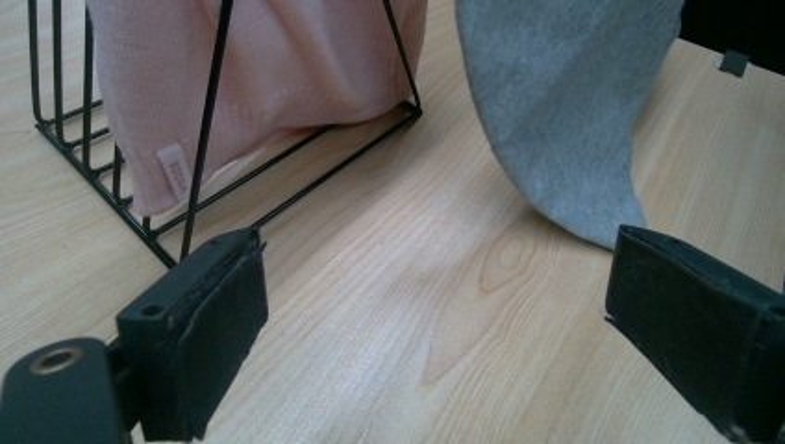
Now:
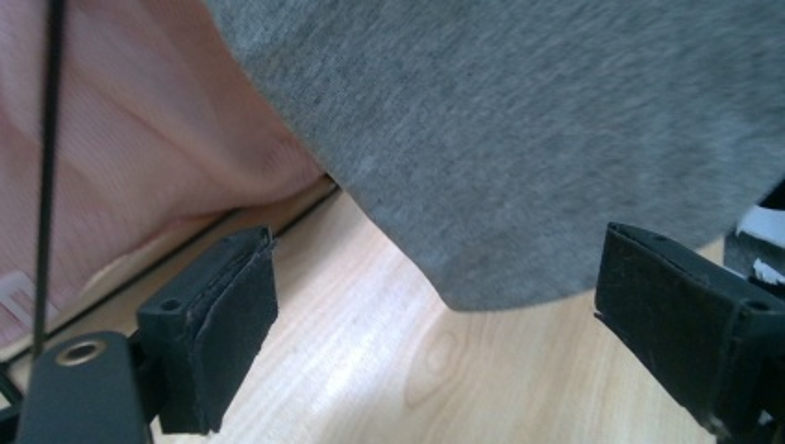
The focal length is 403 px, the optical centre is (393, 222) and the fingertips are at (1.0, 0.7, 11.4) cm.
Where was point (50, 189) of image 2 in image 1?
[217, 75]
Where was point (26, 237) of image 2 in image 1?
[193, 110]
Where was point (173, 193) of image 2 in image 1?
[284, 96]
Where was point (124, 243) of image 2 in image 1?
[245, 141]
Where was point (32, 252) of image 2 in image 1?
[197, 126]
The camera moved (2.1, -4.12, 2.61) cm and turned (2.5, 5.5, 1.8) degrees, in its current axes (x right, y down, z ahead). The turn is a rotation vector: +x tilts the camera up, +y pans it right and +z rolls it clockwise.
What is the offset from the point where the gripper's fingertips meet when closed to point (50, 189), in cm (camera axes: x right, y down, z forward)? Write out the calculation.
Match in image 1: (217, 75)
Lens distortion: small
Without the rotation = (217, 75) rotated by (-2.5, -5.5, -1.8) degrees = (167, 94)
Shift in x = 167 − 50 = 117 px
Pixels from centre = 167 − 393 = -226 px
Depth = (focal length × move right − pixels from centre × move ahead) / shift = (403 × 2.1 − (-226) × 2.61) / 117 = (846.3 − (-589.86)) / 117 = 1436.16 / 117 = 12.3 cm
Right of the camera = (x − centre x) × depth / focal length = (50 − 393) × 12.3 / 403 = -10.5 cm
Down from the camera = (y − centre y) × depth / focal length = (189 − 222) × 12.3 / 403 = -1.0 cm
From the fingertips = (right, down, depth) − fingertips = (-10.5, -1.0, 12.3) − (1.0, 0.7, 11.4) = (-11.5, -1.7, 0.9) cm
Between the fingers? no
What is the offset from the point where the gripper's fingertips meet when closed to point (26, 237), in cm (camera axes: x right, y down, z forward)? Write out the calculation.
Match in image 1: (193, 110)
Lens distortion: small
Without the rotation = (193, 110) rotated by (-2.5, -5.5, -1.8) degrees = (141, 130)
Shift in x = 141 − 26 = 115 px
Pixels from centre = 141 − 393 = -252 px
Depth = (focal length × move right − pixels from centre × move ahead) / shift = (403 × 2.1 − (-252) × 2.61) / 115 = (846.3 − (-657.72)) / 115 = 1504.02 / 115 = 13.1 cm
Right of the camera ≈ -12.1 cm
Down from the camera ≈ 0.5 cm
From the fingertips = (right, down, depth) − fingertips = (-12.1, 0.5, 13.1) − (1.0, 0.7, 11.4) = (-13.1, -0.2, 1.7) cm
Between the fingers? no
